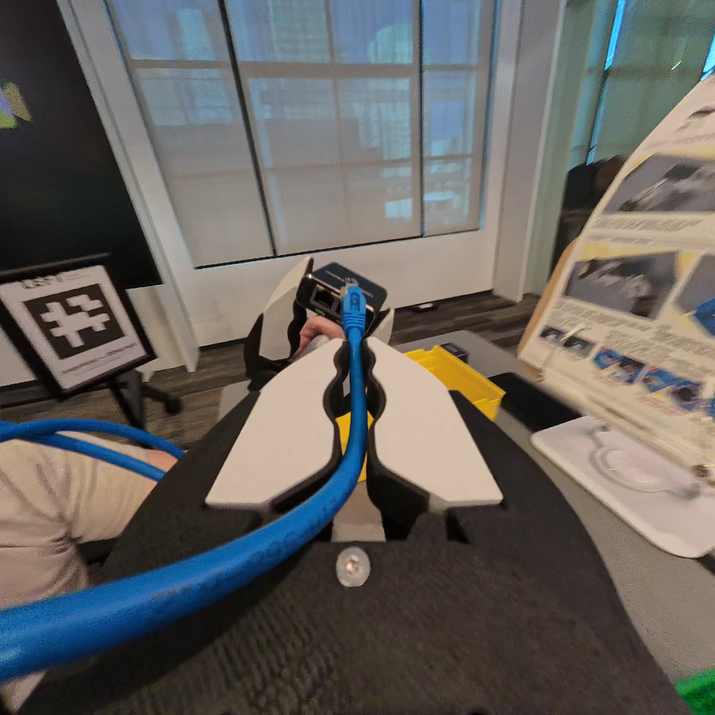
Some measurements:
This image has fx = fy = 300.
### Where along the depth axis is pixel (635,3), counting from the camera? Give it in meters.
Its depth is about 2.90 m.

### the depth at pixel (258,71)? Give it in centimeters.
Around 228 cm.

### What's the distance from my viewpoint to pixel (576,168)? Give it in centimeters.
Roughly 319 cm.

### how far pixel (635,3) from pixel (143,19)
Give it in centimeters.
Best guess: 438 cm.

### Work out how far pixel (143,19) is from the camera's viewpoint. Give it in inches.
That's 79 in.

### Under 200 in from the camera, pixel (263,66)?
Yes.

